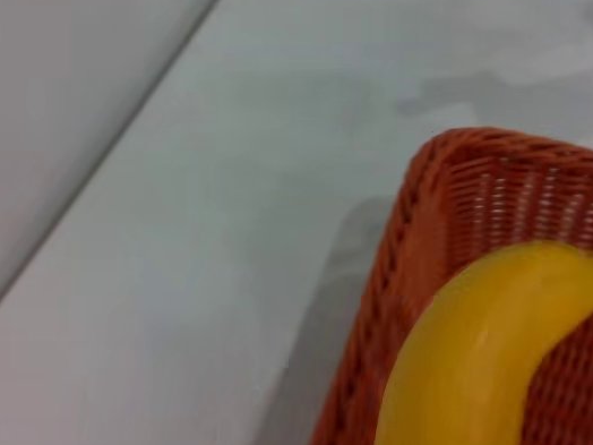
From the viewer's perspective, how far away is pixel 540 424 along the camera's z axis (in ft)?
1.22

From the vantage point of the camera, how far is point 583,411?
14.73 inches

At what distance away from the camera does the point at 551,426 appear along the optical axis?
1.216ft

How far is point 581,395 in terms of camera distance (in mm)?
379

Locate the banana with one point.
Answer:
[470,365]

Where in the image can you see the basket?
[423, 206]

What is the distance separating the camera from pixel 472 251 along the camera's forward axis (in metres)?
0.42

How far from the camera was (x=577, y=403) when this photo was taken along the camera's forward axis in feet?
1.24
